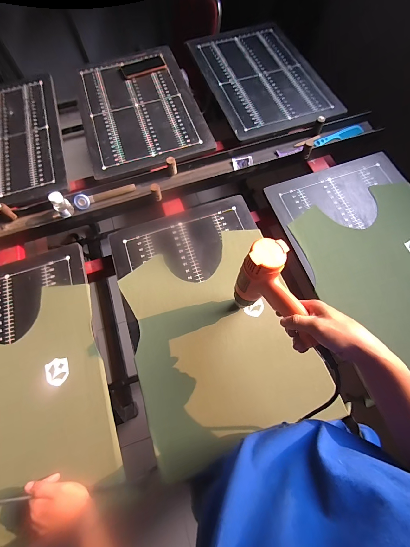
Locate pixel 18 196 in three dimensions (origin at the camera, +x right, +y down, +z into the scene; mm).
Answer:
(-544, -225, 724)

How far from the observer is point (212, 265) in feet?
2.107

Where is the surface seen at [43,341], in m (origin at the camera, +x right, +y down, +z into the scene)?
(-0.381, 0.161, 0.587)

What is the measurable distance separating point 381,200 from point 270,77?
0.602 metres

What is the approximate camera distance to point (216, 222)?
26.94 inches

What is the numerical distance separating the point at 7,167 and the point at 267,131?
82.3 cm

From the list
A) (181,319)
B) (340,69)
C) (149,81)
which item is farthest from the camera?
(340,69)

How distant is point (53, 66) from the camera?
5.551ft

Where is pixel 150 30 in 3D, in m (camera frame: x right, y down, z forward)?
(-0.386, -1.722, 1.761)

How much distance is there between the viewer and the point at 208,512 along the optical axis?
1.039ft

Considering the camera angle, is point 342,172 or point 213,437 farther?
point 342,172

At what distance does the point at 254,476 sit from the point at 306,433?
0.313 ft

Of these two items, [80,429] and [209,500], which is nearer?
[209,500]

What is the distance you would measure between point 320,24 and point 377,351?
197.6cm

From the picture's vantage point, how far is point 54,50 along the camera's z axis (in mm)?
1644

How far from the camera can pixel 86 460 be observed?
0.492m

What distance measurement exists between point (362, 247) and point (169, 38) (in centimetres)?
167.8

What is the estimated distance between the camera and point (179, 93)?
2.853 ft

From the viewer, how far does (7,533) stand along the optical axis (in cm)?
46.6

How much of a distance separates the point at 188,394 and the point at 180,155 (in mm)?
681

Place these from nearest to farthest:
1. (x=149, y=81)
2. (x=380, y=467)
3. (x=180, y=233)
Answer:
(x=380, y=467)
(x=180, y=233)
(x=149, y=81)

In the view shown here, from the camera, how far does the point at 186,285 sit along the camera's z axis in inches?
24.70

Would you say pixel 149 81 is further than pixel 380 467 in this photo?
Yes
